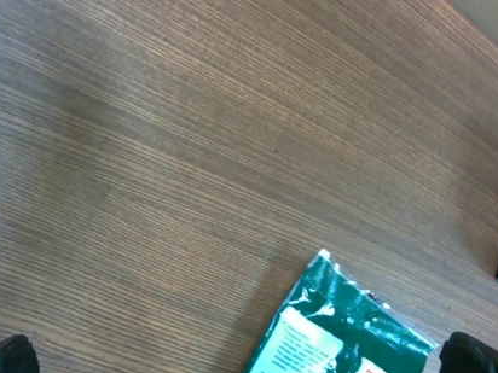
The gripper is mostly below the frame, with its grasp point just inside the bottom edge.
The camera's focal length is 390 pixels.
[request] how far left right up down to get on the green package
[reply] 6.5 cm to the right / 14.6 cm down
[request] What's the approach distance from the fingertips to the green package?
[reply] 12.9 cm
